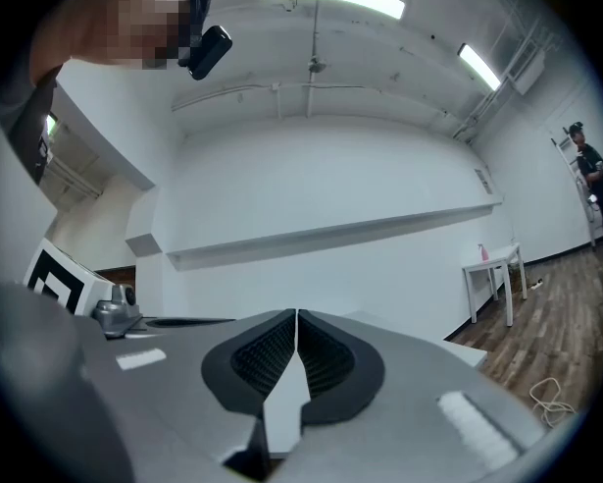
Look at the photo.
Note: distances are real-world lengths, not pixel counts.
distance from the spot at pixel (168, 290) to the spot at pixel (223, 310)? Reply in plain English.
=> About 0.55m apart.
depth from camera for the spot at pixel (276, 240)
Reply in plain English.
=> Around 1.34m.
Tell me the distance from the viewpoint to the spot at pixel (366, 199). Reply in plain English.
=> 1.32m.
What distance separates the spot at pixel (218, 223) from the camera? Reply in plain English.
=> The spot at pixel (218, 223) sits about 1.20m away.
